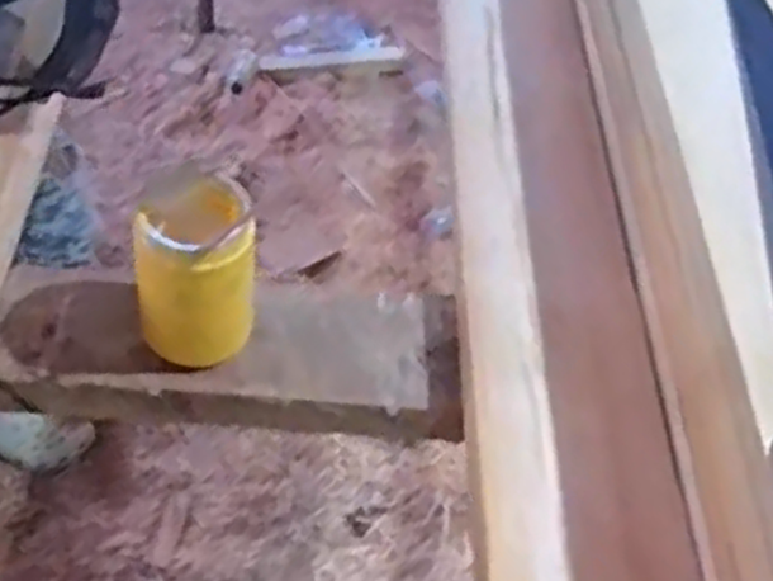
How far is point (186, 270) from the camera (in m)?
0.744
